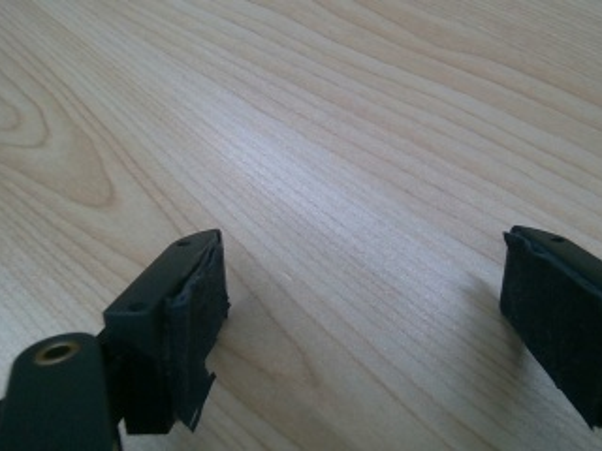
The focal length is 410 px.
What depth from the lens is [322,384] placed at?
0.316 ft

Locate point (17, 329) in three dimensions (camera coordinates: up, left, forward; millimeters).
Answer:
(-27, 71, 109)

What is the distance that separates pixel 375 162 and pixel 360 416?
0.073 meters

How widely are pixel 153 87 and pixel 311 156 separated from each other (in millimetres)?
65

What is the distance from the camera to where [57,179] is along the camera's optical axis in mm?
131

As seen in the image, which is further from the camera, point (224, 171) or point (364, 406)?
point (224, 171)

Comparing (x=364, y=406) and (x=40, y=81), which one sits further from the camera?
(x=40, y=81)

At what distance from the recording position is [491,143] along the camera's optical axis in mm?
129

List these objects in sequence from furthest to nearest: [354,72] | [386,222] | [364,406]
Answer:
[354,72], [386,222], [364,406]

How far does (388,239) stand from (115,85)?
4.41 inches

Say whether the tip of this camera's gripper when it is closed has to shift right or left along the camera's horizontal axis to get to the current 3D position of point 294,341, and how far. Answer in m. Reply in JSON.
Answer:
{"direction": "left", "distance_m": 0.019}

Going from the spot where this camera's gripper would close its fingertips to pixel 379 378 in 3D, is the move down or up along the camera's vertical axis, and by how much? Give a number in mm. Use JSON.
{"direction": "down", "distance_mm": 30}

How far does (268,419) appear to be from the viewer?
0.093m

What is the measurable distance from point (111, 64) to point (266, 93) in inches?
2.39

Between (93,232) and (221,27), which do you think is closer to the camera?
(93,232)

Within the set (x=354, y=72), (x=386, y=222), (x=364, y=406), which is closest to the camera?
(x=364, y=406)

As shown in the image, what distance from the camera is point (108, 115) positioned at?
144 millimetres

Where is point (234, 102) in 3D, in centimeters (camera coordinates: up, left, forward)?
(4.3, 2.3, 14.3)

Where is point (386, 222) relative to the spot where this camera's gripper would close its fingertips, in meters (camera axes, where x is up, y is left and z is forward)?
(0.007, -0.008, 0.005)

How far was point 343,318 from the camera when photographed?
0.340 feet

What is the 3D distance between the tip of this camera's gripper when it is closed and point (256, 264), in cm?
2.9

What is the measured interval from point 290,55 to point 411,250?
0.294ft

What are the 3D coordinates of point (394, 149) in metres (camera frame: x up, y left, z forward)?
(0.024, -0.030, 0.129)

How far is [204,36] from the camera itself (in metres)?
0.162

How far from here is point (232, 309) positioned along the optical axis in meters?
0.107

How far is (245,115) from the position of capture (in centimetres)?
14.0

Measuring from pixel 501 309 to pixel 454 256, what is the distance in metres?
0.018
